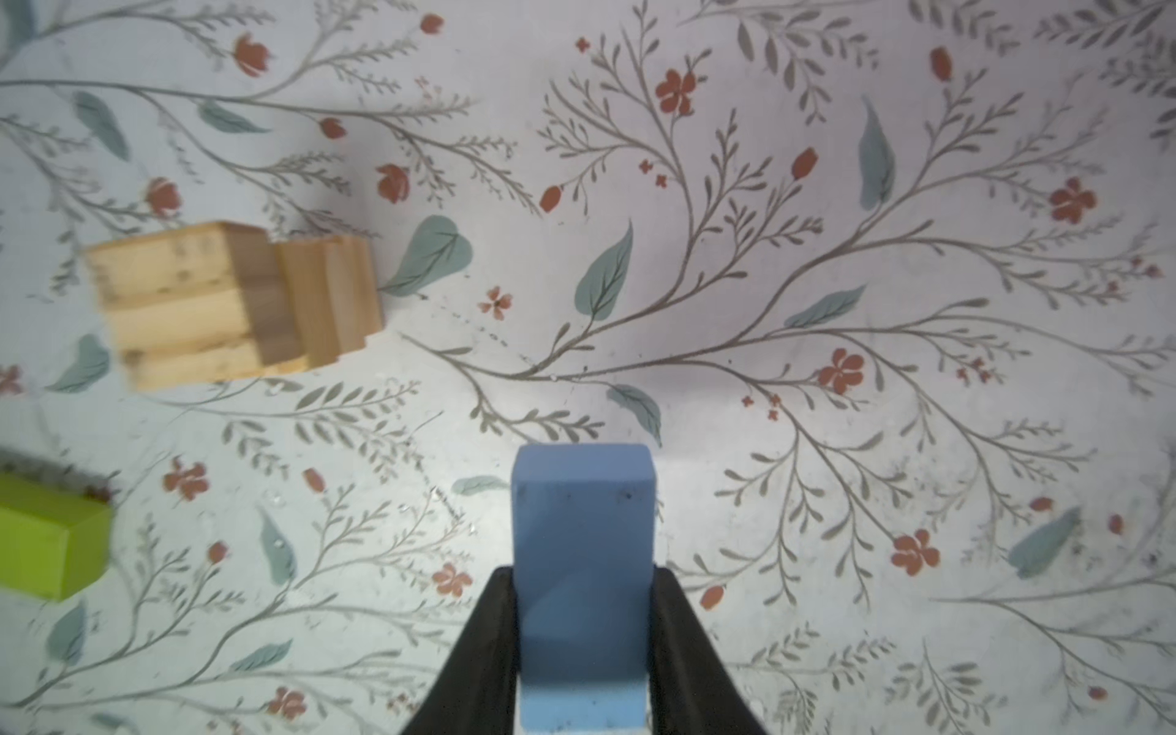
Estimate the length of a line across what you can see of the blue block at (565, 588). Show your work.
Real span ~ 2.7 cm
Edge pixels: (515, 588), (650, 588)
Apparent span = 650 - 515 = 135 px
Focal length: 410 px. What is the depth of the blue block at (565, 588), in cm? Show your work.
Depth = focal length * real span / apparent span = 410 * 2.7 / 135 = 8.2 cm
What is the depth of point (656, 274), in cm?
14.2
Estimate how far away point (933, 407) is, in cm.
15.0
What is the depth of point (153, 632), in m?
0.163
